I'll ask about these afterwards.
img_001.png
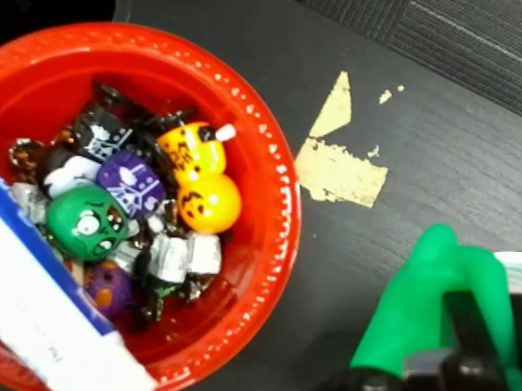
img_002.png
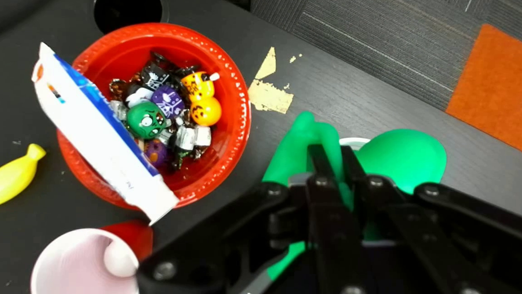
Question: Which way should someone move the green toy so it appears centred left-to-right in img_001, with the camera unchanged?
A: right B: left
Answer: A

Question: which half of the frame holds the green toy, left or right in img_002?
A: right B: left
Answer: B

